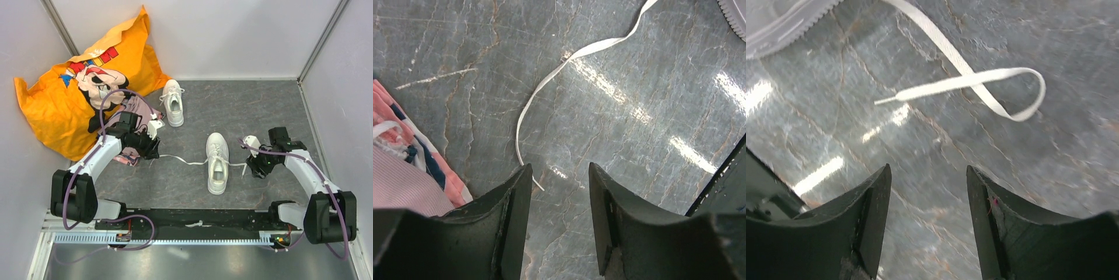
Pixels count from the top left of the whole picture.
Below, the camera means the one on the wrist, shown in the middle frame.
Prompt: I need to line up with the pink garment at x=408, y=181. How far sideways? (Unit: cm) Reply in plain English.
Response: Roughly 12 centimetres to the left for the pink garment at x=408, y=181.

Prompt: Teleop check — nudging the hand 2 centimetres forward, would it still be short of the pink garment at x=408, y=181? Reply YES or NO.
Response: NO

